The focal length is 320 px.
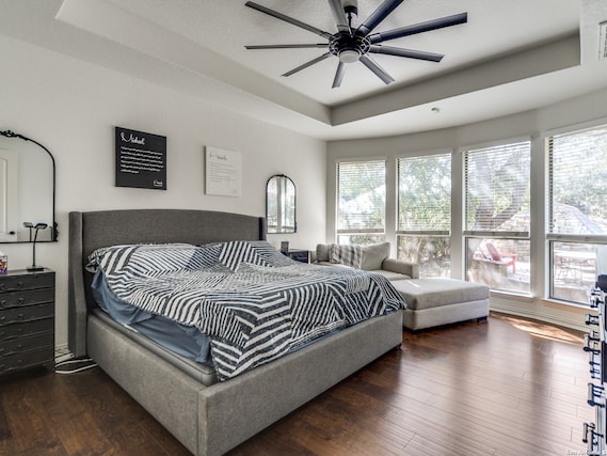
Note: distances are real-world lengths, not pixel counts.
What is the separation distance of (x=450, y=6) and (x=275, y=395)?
118 inches

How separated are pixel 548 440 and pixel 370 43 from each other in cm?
269

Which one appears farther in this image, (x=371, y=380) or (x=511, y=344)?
(x=511, y=344)

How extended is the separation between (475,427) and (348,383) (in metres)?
0.84

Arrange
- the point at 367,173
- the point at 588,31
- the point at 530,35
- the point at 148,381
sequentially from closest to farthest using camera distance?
the point at 148,381
the point at 588,31
the point at 530,35
the point at 367,173

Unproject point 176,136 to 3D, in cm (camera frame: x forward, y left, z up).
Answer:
(363, 141, 102)

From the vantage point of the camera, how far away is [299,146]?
16.6 ft

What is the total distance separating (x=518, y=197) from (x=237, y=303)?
3997 mm

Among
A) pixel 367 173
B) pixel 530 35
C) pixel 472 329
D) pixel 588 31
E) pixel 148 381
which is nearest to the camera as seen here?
pixel 148 381

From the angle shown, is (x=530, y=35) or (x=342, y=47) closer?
(x=342, y=47)

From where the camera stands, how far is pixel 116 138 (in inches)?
124

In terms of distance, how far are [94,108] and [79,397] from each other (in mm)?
2417

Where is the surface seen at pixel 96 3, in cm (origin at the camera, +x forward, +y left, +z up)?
(247, 155, 168)

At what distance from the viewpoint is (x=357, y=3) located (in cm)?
245

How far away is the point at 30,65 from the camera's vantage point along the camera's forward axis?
2696mm

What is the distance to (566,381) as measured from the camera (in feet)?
7.47

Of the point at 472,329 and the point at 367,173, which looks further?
the point at 367,173

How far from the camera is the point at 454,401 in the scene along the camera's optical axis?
207 centimetres

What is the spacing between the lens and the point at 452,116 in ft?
13.6

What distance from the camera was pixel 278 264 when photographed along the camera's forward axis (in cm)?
341

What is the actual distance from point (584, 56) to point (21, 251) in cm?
491

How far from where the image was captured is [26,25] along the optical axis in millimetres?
2439

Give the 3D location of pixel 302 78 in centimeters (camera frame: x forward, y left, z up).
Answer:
(367, 1, 170)
